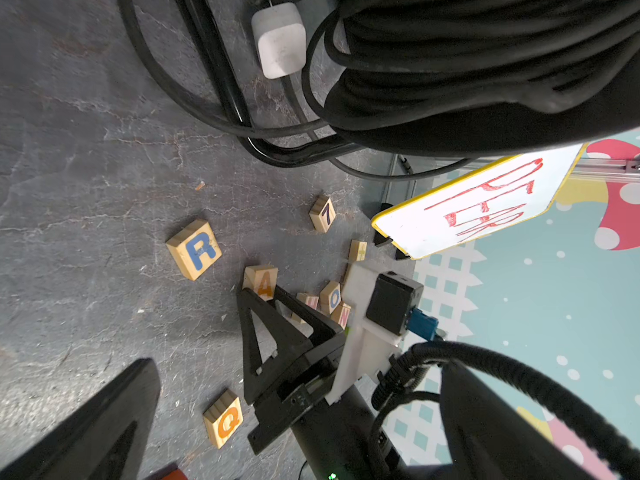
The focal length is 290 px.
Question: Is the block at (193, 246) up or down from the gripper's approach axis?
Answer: Go down.

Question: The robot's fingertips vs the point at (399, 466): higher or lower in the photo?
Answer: The robot's fingertips are higher in the photo.

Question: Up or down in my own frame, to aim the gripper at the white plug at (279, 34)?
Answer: It's up.

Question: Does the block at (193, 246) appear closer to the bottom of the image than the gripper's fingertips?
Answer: No.

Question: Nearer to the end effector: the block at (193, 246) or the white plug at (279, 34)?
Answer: My pick is the block.

